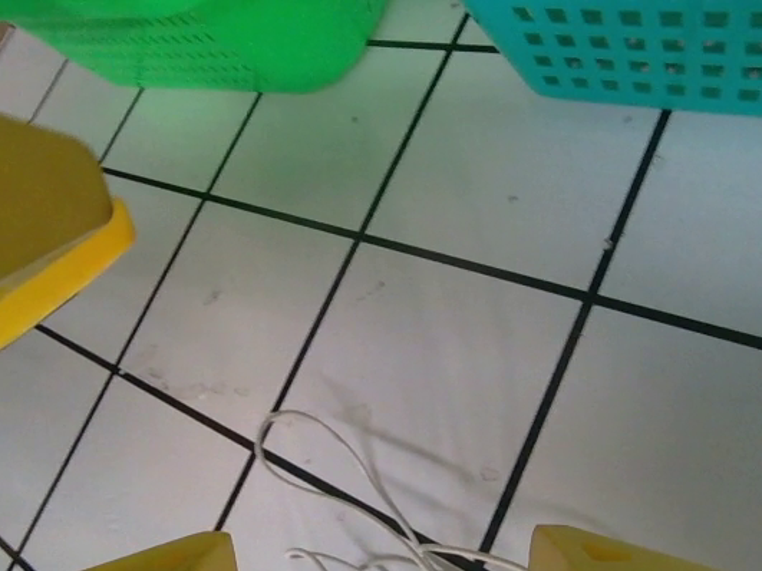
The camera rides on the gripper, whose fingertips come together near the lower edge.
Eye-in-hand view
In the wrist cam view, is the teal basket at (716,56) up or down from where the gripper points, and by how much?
3.0 in up in the tool frame.
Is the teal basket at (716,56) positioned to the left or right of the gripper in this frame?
I'd say right.
